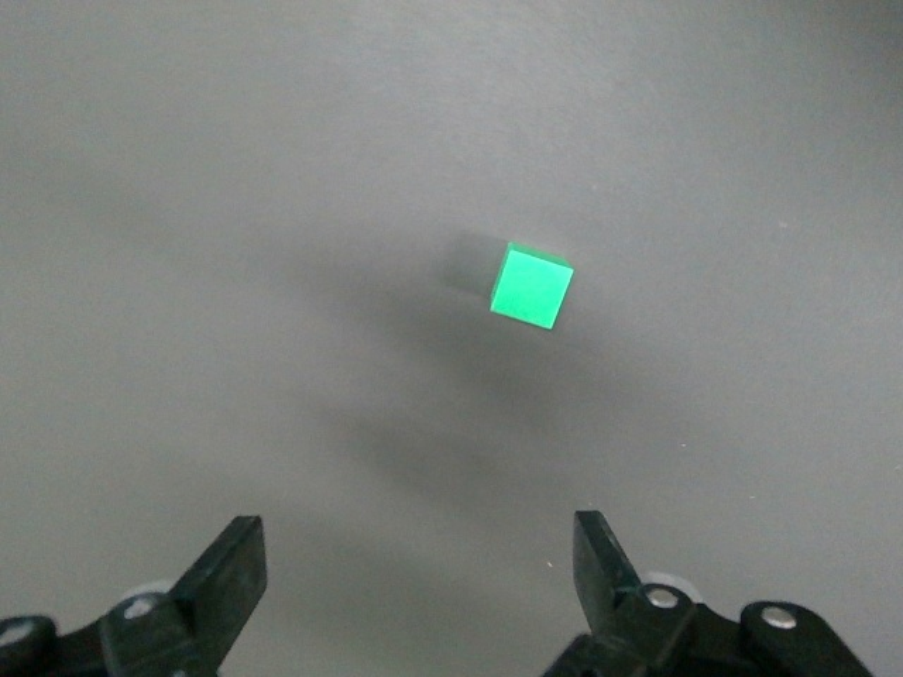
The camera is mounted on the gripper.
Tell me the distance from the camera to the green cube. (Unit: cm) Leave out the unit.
29.5
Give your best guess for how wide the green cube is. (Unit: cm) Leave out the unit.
3.7
